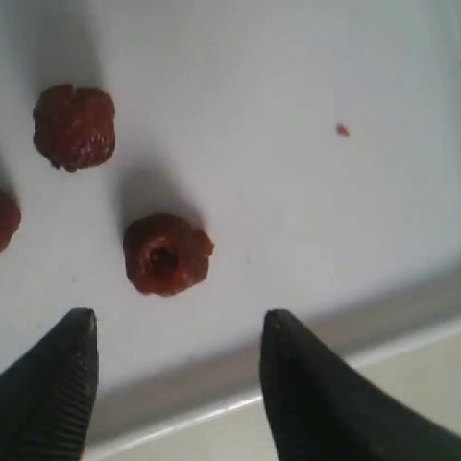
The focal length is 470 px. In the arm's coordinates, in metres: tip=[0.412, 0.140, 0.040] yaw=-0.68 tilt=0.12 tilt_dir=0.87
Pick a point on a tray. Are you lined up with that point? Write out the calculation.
Tray: at (356, 232)
Where the gripper would land: (175, 280)
Error right in the image ≈ 0.065 m
Error up in the image ≈ 0.013 m
Image right, in the arm's axes = (cos(yaw), sin(yaw)) = (cos(-0.68), sin(-0.68)) = (0.778, -0.629)
Image up, in the arm's axes = (-sin(yaw), cos(yaw)) = (0.629, 0.778)
Move = error right × image right + error up × image up = 0.065 × (0.778, -0.629) + 0.013 × (0.629, 0.778) = (0.059, -0.031) m
Goal = tip + move = (0.412, 0.140) + (0.059, -0.031) = (0.471, 0.109) m
Length of the move = √(0.059² + (-0.031)²) = 0.067 m
Lined up (within 0.02 m)? 0.067 ≥ 0.02, so no
